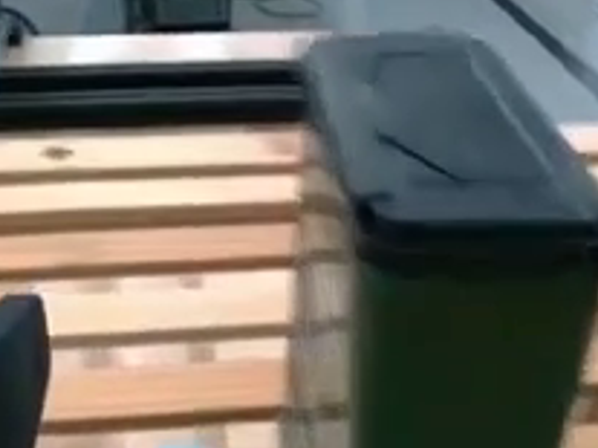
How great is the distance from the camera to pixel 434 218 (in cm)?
10.3

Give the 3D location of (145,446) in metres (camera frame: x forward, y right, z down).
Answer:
(0.188, -0.030, 0.044)

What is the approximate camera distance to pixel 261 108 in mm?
685

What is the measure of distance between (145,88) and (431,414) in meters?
0.625

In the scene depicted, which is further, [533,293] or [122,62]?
[122,62]

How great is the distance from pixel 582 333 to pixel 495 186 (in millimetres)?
21

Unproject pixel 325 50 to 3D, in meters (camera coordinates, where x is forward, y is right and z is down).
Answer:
(0.138, 0.004, -0.026)

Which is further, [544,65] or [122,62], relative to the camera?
[544,65]

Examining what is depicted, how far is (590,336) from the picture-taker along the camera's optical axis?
0.376 ft

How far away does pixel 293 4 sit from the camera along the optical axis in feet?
9.988

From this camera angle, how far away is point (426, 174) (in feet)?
0.362

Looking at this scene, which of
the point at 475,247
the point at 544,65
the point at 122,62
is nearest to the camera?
the point at 475,247

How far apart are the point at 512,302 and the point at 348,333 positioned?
0.020 m

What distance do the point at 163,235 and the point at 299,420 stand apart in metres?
0.089

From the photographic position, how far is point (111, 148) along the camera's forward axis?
0.921 ft

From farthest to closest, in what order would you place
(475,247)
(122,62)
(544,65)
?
(544,65) > (122,62) > (475,247)

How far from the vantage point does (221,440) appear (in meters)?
0.190

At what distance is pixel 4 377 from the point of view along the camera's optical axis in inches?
3.83

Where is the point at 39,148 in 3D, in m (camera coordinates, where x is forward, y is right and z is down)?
(0.282, -0.079, -0.023)

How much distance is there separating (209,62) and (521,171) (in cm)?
65.5

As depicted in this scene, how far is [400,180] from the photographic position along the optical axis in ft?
0.358

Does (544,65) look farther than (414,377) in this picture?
Yes

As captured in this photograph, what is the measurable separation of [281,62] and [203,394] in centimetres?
58.5
